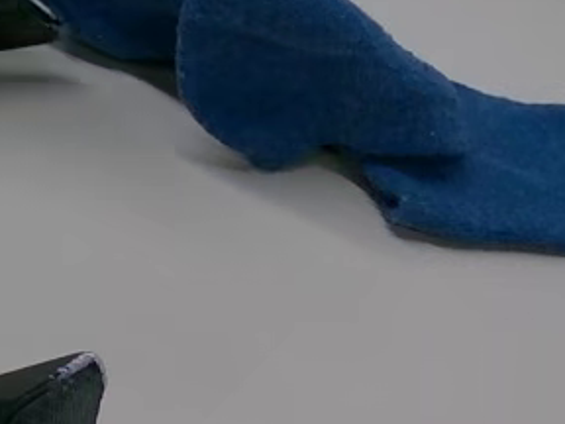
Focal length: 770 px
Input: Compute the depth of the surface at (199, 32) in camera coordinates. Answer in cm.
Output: 18.9 centimeters
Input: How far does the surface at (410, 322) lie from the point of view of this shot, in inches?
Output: 7.1 inches
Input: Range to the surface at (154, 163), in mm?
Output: 208 millimeters
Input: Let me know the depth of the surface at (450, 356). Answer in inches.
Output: 6.8 inches
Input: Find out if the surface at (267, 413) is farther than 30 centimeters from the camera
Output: no
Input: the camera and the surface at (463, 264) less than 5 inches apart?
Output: no
